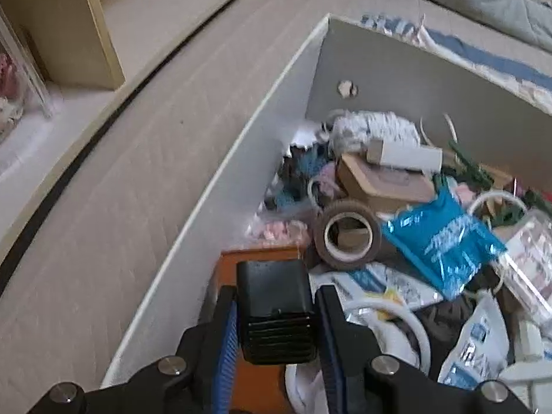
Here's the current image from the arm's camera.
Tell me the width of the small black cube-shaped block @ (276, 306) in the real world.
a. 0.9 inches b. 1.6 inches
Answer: a.
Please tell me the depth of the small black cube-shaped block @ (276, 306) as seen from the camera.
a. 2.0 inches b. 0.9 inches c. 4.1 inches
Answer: c.
